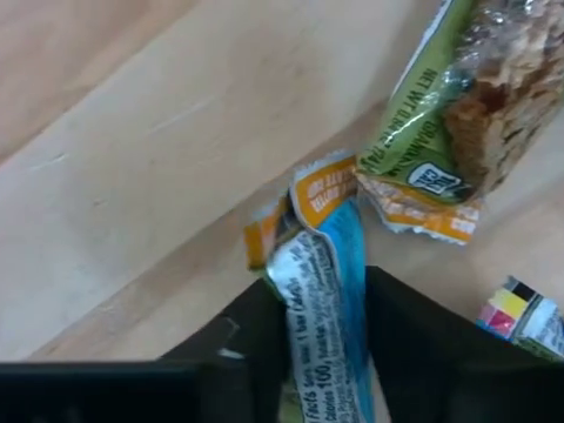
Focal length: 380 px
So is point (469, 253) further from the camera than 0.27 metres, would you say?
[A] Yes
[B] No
B
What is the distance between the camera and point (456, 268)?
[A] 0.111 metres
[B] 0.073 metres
A
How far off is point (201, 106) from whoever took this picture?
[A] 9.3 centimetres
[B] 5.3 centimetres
A
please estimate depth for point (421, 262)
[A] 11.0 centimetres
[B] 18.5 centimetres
A
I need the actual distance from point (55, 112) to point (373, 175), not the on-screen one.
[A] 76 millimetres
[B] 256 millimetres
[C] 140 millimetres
A
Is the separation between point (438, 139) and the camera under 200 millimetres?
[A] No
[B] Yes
B
